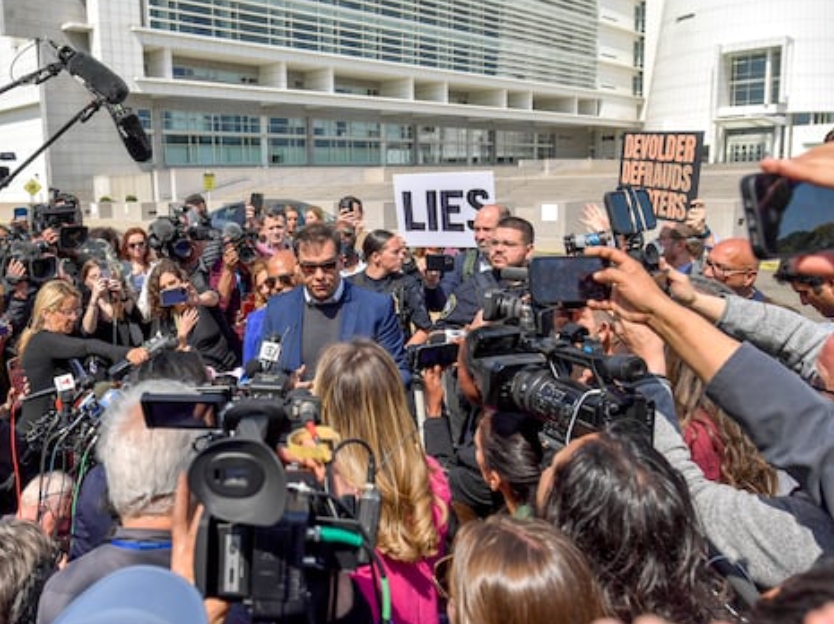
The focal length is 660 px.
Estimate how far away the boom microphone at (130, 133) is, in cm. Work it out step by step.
Opposite edges: (117, 104), (147, 162)
Actual span across the line of sight ≈ 38.0 cm
Apparent span = √((147 - 117)² + (162 - 104)²) = 65 px
Depth = focal length × actual span / apparent span = 660 × 38.0 / 65 = 385.8 cm
